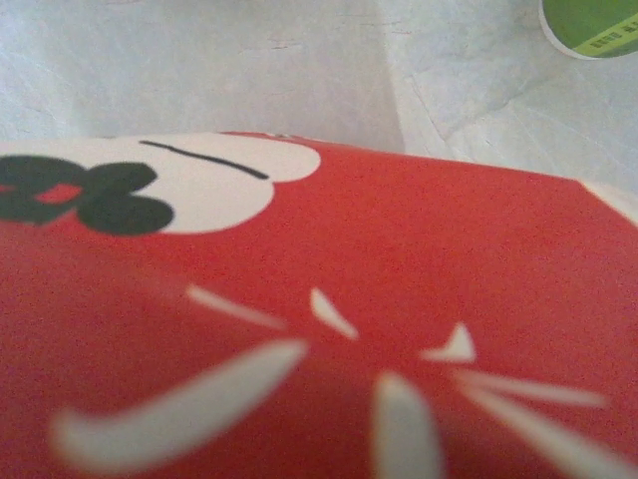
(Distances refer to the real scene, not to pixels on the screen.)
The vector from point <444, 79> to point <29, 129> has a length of 28 cm.
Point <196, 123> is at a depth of 25 cm.
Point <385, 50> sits 23 cm from the camera.
